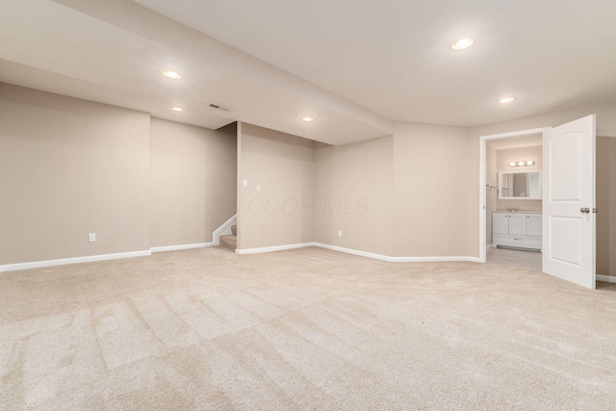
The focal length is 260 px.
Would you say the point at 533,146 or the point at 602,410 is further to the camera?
the point at 533,146

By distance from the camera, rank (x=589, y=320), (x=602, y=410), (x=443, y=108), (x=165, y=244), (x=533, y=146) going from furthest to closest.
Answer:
(x=533, y=146) > (x=165, y=244) > (x=443, y=108) > (x=589, y=320) > (x=602, y=410)

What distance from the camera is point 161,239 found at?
5.09 metres

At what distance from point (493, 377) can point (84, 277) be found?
4.24 metres

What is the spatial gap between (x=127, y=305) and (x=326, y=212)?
3994 millimetres

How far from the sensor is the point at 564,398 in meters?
1.33

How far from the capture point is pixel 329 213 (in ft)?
18.6

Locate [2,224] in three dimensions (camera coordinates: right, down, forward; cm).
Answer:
(-409, 26, 352)

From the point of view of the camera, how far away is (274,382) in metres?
1.41

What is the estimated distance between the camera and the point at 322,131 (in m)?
4.38

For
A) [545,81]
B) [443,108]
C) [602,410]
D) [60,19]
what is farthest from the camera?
[443,108]

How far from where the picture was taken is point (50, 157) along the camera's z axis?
3.85 m

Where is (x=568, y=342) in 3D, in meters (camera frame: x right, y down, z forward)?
(1.85, 0.97, 1.87)

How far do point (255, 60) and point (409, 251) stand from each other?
3.72 m

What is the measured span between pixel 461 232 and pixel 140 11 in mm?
5121

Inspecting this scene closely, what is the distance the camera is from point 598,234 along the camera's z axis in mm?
3605

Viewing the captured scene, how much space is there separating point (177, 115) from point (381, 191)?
13.1ft

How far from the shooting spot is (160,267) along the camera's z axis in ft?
12.7

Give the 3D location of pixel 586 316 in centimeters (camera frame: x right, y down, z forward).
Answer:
(245, 97, 231)

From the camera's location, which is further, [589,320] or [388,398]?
[589,320]

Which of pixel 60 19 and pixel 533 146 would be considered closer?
pixel 60 19

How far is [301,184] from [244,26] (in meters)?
3.86

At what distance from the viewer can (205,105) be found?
333cm
